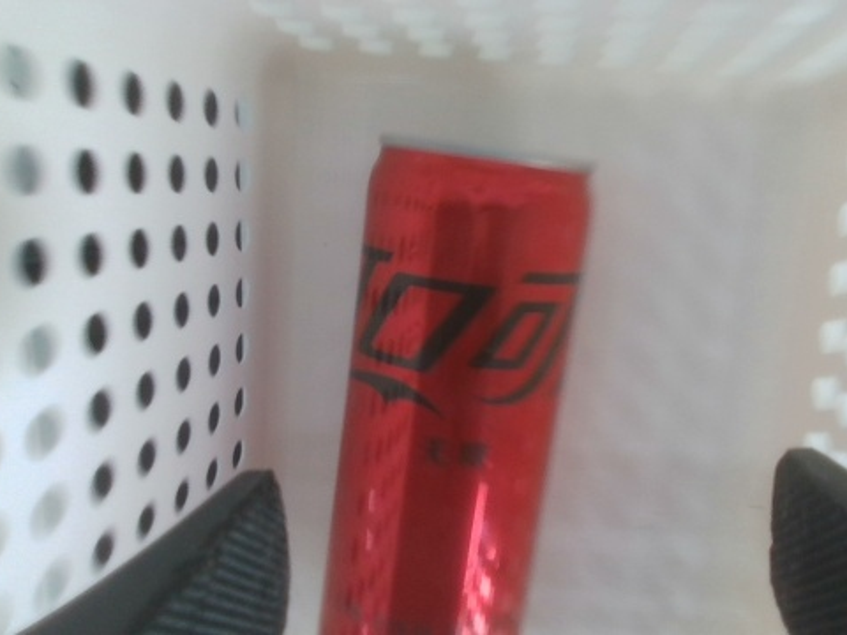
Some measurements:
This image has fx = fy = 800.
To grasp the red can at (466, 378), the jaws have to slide left.
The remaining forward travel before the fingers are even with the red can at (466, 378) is 3 inches.
